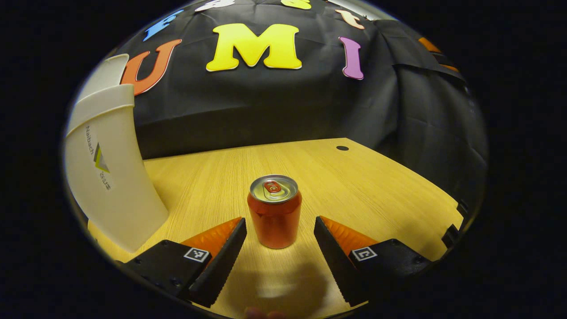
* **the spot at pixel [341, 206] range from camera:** 24.6 centimetres
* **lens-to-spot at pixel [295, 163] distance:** 42.5 centimetres
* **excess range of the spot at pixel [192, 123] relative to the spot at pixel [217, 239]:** 33.2 centimetres
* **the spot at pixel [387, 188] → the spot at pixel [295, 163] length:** 27.6 centimetres
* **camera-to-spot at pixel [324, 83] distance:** 48.8 centimetres
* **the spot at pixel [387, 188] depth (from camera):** 28.8 centimetres
